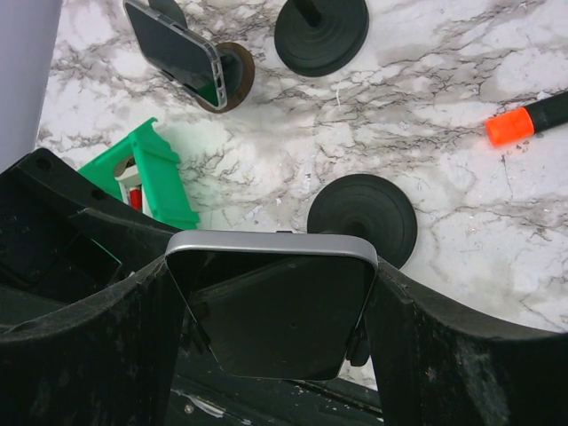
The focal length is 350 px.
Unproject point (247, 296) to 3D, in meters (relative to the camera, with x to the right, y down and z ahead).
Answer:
(-0.015, 0.030, 0.129)

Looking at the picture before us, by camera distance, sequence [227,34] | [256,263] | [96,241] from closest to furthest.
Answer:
[256,263]
[96,241]
[227,34]

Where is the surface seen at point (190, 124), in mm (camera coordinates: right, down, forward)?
(-131, -124, 473)

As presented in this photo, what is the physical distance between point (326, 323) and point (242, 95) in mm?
364

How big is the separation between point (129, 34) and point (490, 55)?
1.647 ft

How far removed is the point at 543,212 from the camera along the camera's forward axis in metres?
0.310

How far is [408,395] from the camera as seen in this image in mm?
88

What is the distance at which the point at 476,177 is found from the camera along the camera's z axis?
1.093ft

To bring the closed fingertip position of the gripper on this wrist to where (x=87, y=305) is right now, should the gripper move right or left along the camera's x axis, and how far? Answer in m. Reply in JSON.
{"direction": "left", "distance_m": 0.046}

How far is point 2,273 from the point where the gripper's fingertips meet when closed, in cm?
13.8

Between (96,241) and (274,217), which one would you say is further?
(274,217)

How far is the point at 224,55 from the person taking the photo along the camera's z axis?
44.2cm

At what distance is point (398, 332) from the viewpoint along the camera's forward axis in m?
0.096

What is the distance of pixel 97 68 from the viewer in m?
0.557

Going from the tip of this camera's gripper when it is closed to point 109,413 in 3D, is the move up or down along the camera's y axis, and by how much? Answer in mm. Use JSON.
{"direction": "down", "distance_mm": 27}

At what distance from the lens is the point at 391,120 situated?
36.9 centimetres

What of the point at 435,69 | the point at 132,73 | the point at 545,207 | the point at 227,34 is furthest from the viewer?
the point at 132,73

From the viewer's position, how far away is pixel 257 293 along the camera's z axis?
12.6 centimetres

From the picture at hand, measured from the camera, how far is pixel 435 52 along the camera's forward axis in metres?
0.357

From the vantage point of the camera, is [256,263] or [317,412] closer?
[256,263]

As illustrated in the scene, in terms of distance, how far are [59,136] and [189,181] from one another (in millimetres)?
291

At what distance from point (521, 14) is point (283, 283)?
375 millimetres

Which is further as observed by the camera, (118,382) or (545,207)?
(545,207)

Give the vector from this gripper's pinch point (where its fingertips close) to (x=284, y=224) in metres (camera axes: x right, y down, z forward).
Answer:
(0.003, -0.010, 0.259)

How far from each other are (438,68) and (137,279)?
361mm

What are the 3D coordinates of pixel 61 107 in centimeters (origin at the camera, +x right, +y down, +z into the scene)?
(-38.3, -18.3, 58.5)

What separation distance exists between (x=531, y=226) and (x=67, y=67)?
0.709 metres
